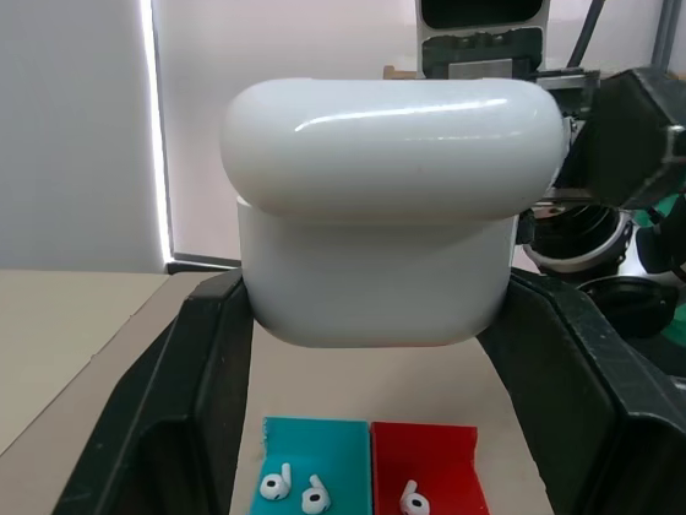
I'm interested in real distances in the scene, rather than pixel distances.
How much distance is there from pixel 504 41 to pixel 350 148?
10.8 centimetres

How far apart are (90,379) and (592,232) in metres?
0.441

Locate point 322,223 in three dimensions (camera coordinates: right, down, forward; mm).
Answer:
(-3, -5, 77)

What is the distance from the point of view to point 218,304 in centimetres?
8.1

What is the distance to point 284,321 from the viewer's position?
89 mm

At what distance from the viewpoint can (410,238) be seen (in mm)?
83

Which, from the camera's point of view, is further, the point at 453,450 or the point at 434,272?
the point at 453,450

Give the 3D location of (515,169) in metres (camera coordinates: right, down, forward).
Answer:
(0.024, -0.012, 0.069)

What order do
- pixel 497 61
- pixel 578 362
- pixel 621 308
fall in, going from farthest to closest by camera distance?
pixel 621 308
pixel 497 61
pixel 578 362

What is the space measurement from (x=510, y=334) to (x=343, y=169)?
4.8 centimetres

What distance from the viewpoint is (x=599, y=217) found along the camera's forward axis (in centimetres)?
30.3

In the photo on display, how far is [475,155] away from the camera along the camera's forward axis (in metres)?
0.068

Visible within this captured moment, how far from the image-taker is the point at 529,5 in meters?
0.145

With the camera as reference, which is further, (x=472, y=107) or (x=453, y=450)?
(x=453, y=450)

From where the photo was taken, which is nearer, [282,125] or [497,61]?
[282,125]

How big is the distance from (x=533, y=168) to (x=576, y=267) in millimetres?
281

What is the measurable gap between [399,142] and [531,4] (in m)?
0.110

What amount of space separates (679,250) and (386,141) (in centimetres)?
31.8

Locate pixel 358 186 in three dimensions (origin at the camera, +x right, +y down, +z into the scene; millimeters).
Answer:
(2, -10, 69)

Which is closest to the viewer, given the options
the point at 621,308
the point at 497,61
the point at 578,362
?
the point at 578,362

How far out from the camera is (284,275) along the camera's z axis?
0.085m

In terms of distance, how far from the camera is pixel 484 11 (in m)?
0.148

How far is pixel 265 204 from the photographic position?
0.242ft
